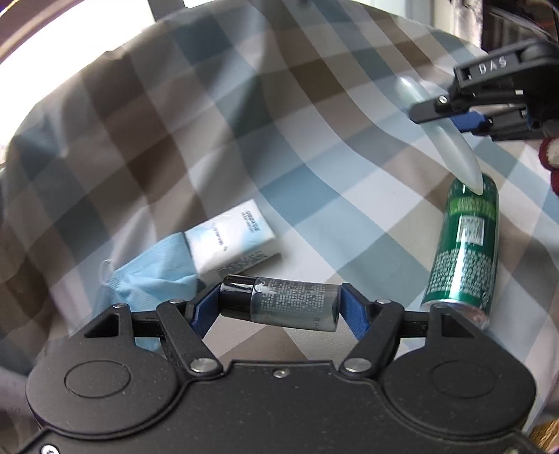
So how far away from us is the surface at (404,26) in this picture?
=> 36.9 cm.
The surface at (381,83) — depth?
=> 34.2 cm.
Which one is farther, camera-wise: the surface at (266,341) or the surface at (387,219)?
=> The surface at (387,219).
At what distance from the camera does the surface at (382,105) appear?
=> 33.1 cm.
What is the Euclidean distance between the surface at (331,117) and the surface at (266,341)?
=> 27.2 cm.
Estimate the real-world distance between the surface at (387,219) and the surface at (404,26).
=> 45.2 cm.
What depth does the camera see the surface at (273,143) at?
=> 28.9 cm.
